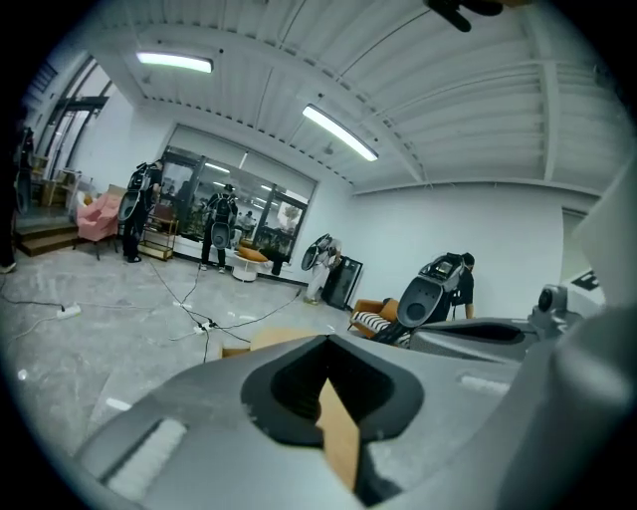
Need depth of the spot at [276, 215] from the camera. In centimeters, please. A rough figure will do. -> 316 cm, roughly.
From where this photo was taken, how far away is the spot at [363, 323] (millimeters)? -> 1793 mm or so.
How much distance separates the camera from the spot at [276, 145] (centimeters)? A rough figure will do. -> Close to 254 cm.
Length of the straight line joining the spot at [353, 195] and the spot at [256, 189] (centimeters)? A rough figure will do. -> I get 232 cm.
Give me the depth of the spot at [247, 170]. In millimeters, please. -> It's roughly 2622 mm from the lens.
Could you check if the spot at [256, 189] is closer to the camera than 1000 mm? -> no
